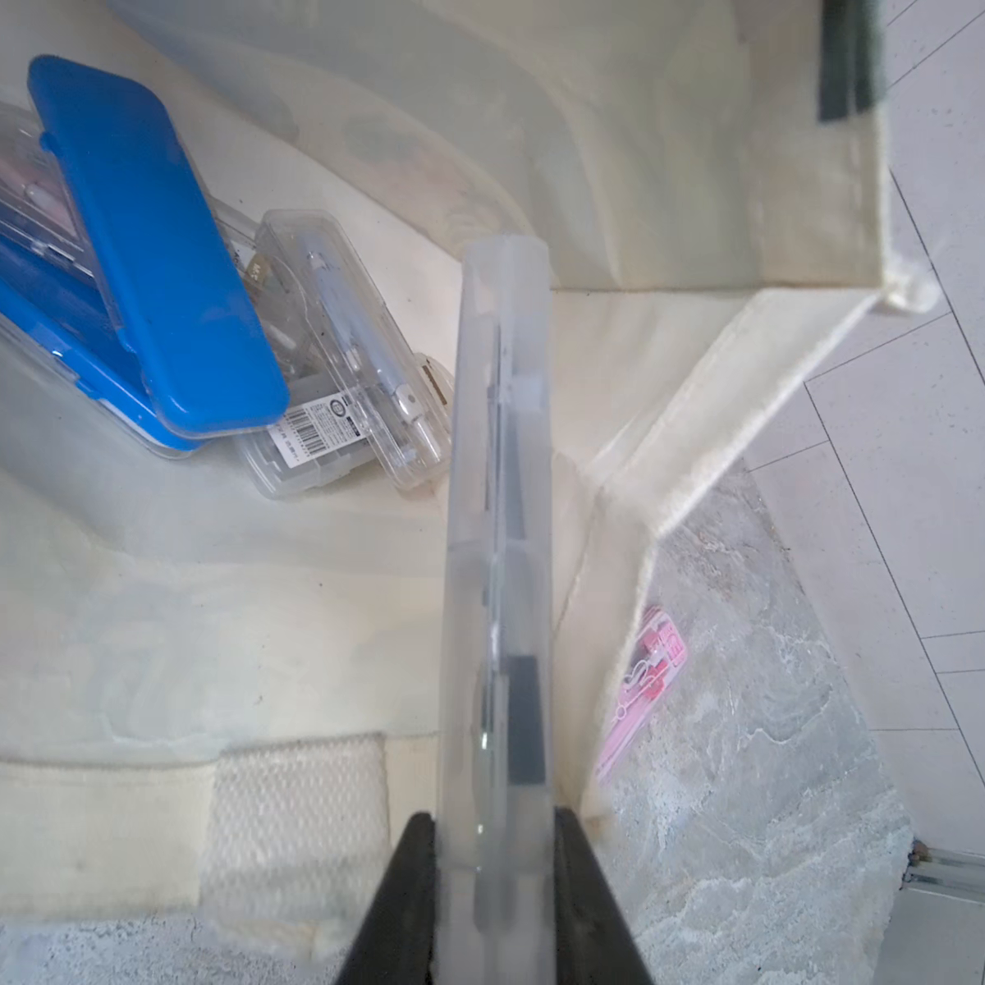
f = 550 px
The longest measurement of the blue case at (180, 309) is around 156 mm.
Between the canvas bag at (22, 638) and the blue case at (180, 309), the distance is 128 mm.
The width across the blue case at (180, 309) works out to 52 mm.
